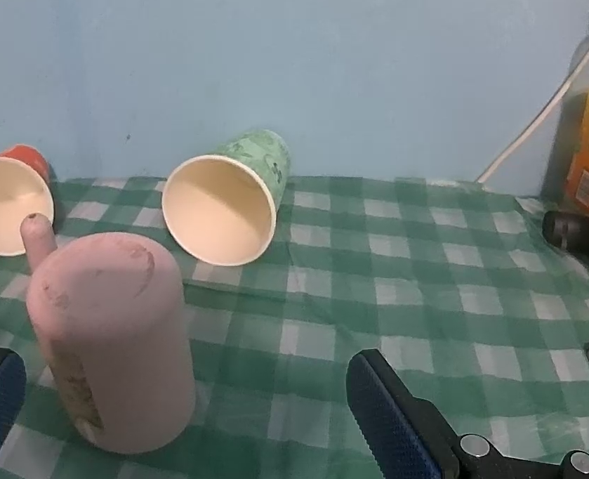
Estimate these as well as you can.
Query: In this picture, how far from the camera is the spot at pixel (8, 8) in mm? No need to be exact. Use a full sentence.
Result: The distance between the camera and the spot at pixel (8, 8) comes out to 310 mm.
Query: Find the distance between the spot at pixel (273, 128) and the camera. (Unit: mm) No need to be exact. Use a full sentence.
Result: The spot at pixel (273, 128) sits 411 mm from the camera.
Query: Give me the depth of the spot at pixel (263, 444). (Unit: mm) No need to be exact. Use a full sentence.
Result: The spot at pixel (263, 444) sits 211 mm from the camera.
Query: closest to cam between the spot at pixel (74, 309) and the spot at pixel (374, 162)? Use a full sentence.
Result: Weighing the spot at pixel (74, 309) against the spot at pixel (374, 162) for camera distance, the nearer is the spot at pixel (74, 309).
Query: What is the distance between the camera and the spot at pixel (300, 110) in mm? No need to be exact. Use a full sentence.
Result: The spot at pixel (300, 110) lies at roughly 403 mm from the camera.
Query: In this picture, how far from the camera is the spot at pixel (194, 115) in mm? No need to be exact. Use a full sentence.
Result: The spot at pixel (194, 115) lies at roughly 398 mm from the camera.
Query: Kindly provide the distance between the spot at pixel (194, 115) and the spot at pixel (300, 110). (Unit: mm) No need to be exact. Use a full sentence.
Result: distance from the spot at pixel (194, 115) to the spot at pixel (300, 110) is roughly 102 mm
